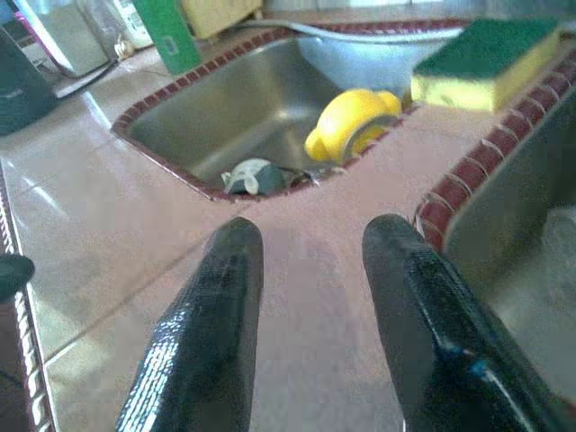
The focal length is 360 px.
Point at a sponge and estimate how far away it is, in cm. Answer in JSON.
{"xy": [490, 49], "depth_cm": 25.5}
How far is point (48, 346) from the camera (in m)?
0.202
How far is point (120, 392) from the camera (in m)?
0.165
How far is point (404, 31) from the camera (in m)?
0.420
